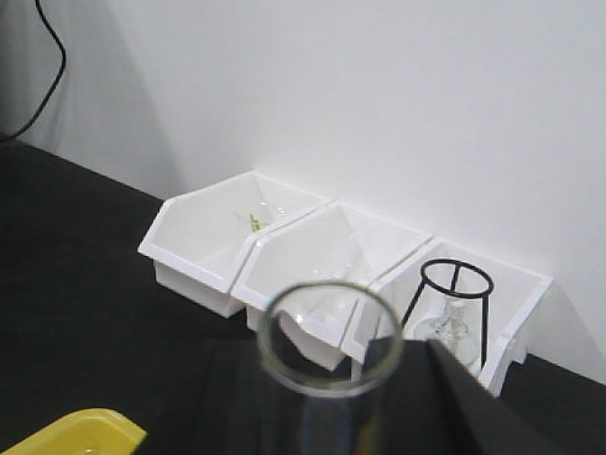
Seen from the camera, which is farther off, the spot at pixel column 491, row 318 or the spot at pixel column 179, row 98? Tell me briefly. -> The farther one is the spot at pixel column 179, row 98.
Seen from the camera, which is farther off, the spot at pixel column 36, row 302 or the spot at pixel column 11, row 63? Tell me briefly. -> The farther one is the spot at pixel column 11, row 63.
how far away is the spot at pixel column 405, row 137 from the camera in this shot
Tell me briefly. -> 32.3 inches, roughly.
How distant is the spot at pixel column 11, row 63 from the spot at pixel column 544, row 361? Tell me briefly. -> My estimate is 44.7 inches.
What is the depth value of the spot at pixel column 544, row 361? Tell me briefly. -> Estimated at 31.3 inches.
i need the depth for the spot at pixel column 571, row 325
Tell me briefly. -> 30.3 inches from the camera.
